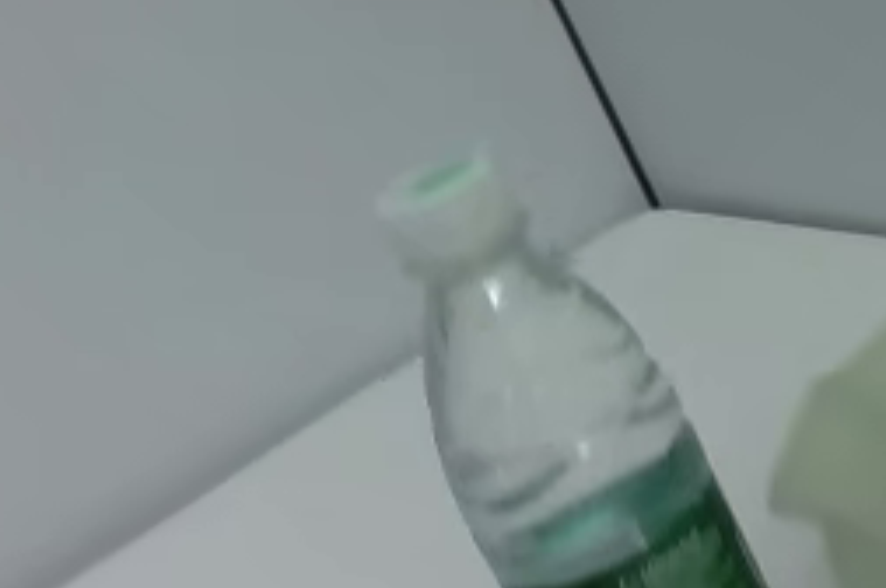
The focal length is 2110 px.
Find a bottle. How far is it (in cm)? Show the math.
Pixel: (576, 467)
Opposite edges: (483, 557), (701, 454)
Size in the image = √((701 - 483)² + (557 - 454)²) = 241 px
Real size ≈ 5.8 cm
Distance = focal length · real size / size in the image = 2110 · 5.8 / 241 = 50.8 cm
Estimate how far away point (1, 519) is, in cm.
89.0
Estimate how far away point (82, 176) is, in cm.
89.9
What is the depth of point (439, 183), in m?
0.489
